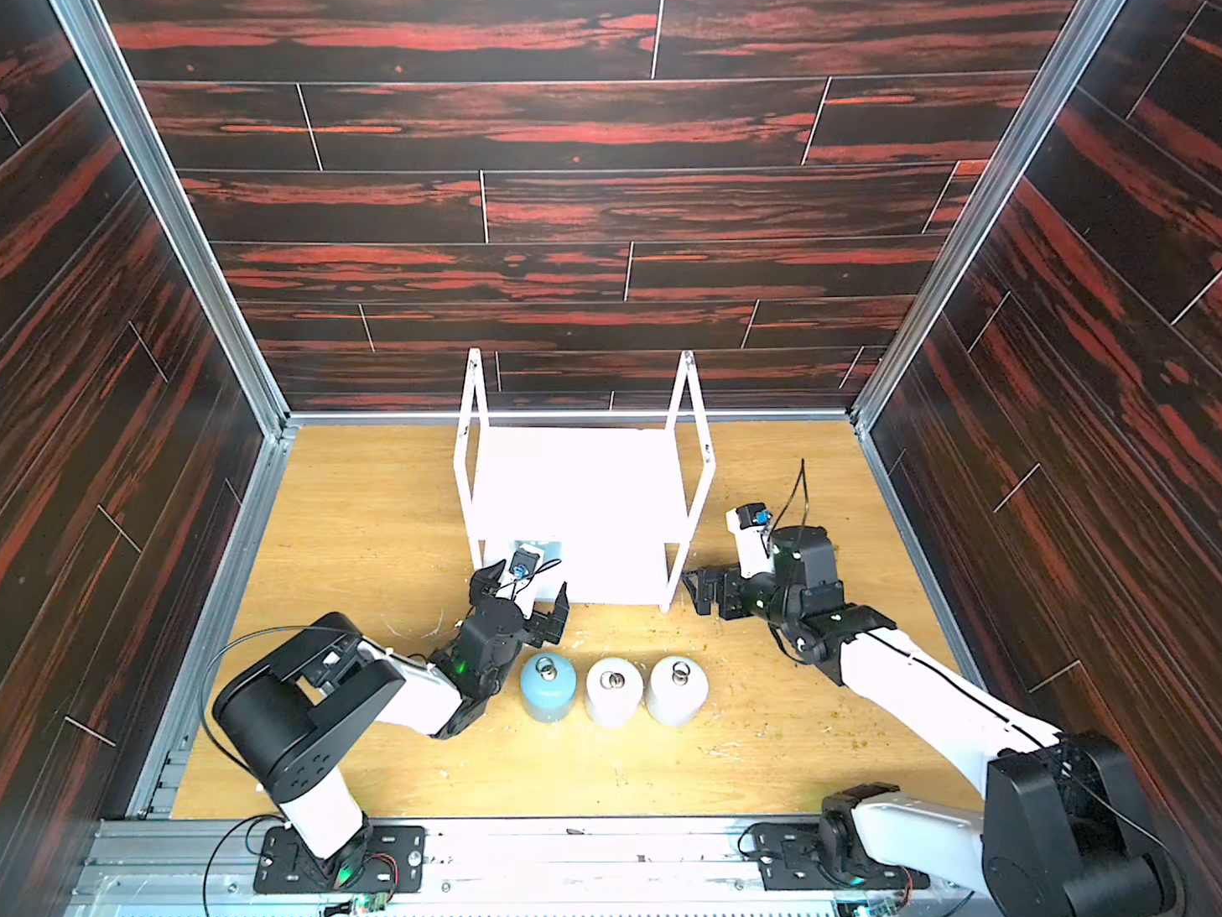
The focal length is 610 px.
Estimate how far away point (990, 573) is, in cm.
91.6
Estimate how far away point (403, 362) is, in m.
1.155
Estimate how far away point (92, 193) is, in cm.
75.9
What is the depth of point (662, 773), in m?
0.823
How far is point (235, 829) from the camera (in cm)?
70.2
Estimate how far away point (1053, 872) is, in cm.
40.6
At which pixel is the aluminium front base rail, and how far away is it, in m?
(116, 872), 0.743 m
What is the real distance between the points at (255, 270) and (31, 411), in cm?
43.5
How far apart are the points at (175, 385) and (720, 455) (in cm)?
93.0
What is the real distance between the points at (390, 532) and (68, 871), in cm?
59.1
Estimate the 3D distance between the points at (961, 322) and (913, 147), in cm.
31.2
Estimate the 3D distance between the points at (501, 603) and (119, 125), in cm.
80.0
